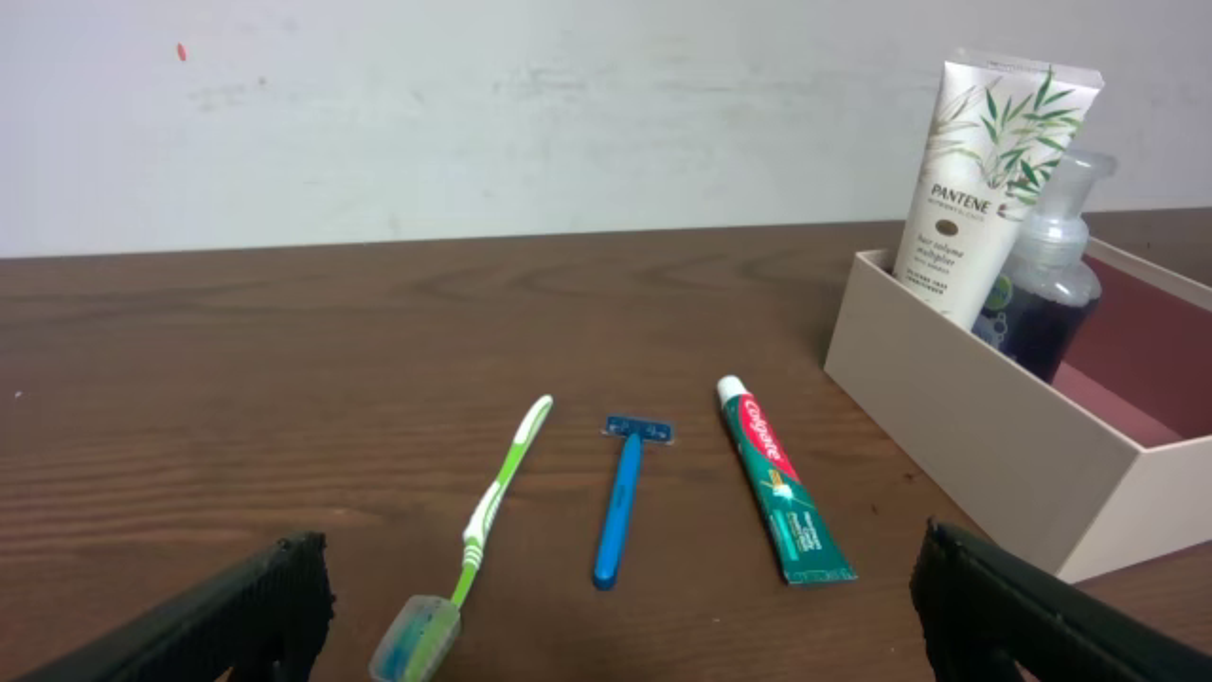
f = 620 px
The photo places the blue razor at (637,429) at a depth of 0.365 metres.
Comparing the white tube at (1012,105) and the green toothbrush at (423,631), the smaller distance from the camera belongs to the green toothbrush.
A grasp on the white tube at (1012,105) requires a jaw opening of about 0.061 metres.
